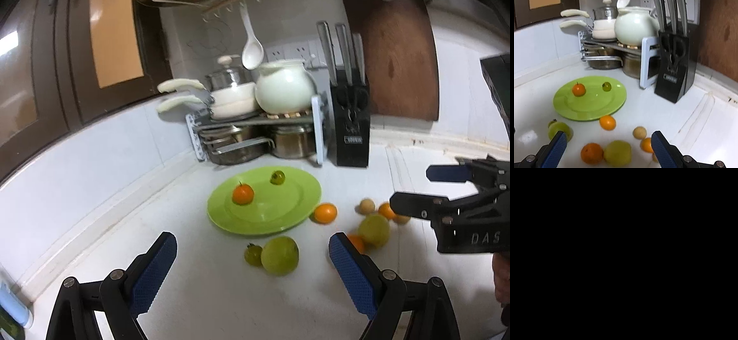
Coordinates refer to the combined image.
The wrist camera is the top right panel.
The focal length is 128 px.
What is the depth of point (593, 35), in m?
0.518
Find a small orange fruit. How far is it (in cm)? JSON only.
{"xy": [646, 145], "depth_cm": 22.3}
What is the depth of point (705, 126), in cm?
26.0
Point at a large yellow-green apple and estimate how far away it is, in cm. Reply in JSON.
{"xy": [617, 153], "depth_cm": 19.3}
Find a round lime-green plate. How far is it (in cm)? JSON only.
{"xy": [567, 104], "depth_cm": 36.3}
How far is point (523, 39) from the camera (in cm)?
44.1
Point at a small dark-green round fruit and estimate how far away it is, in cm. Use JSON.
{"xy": [606, 86], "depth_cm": 39.8}
